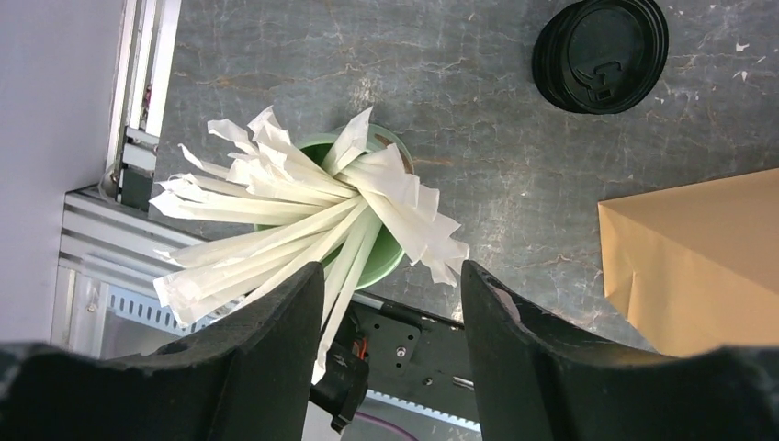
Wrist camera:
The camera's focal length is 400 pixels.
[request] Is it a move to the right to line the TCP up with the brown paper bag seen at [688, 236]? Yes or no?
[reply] yes
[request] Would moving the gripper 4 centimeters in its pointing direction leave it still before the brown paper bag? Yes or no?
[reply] yes
